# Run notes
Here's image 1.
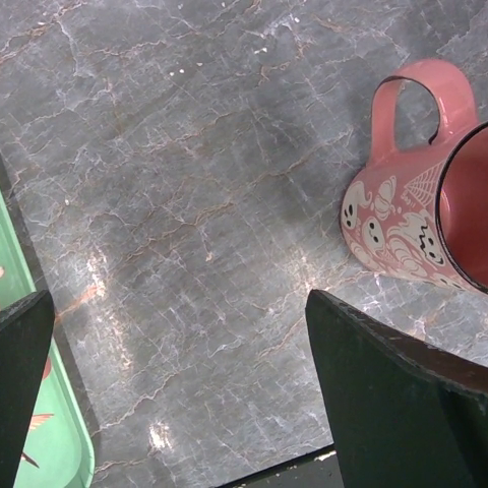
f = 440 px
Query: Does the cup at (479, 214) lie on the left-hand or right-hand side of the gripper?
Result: Relative to the end effector, the cup at (479, 214) falls on the right.
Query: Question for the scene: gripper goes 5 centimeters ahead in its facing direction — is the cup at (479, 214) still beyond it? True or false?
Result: True.
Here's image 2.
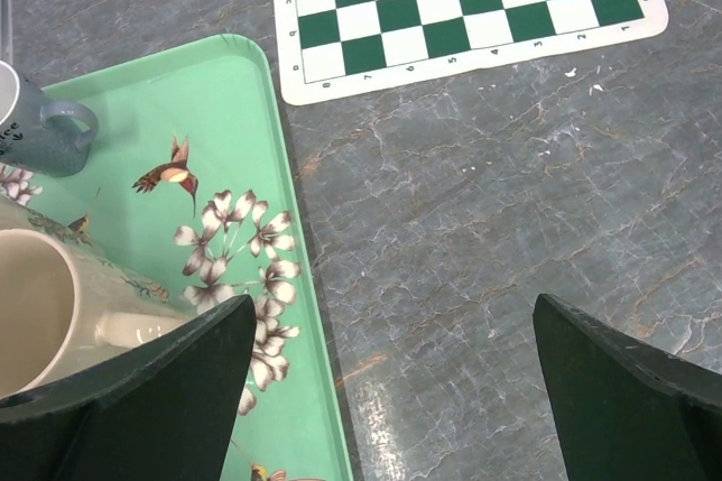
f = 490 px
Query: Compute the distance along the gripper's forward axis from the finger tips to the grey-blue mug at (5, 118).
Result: The forward distance from the fingertips along the gripper's axis to the grey-blue mug at (5, 118) is 20.7 centimeters.
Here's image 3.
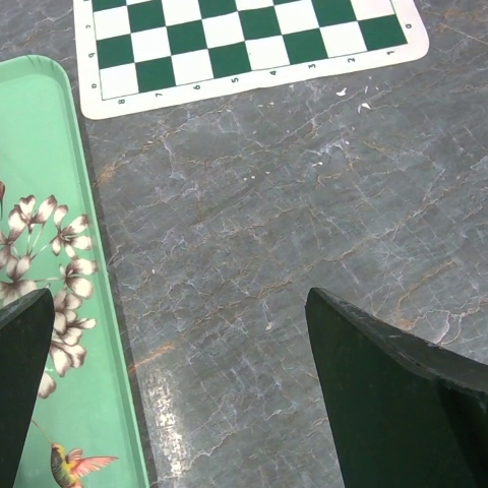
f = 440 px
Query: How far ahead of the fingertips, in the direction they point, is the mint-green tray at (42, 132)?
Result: In the gripper's forward direction, the gap from the tips to the mint-green tray at (42, 132) measures 27.5 centimeters.
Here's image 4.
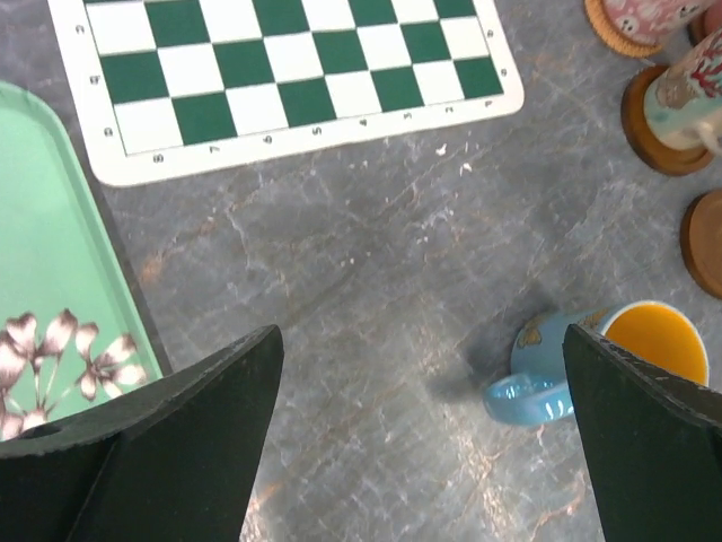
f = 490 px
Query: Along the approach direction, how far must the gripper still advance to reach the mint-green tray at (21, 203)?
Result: For the fingertips to be even with the mint-green tray at (21, 203), the arm must advance 14.7 centimeters.
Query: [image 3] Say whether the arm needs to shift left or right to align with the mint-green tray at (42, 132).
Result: Aligning the TCP with the mint-green tray at (42, 132) requires a shift to the left.
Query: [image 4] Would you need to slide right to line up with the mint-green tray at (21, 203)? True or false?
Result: False.
